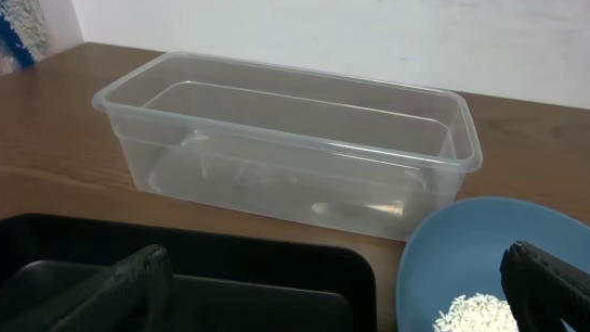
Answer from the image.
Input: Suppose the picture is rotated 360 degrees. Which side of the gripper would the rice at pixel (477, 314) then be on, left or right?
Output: right
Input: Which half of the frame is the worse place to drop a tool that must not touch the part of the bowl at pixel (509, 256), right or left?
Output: right
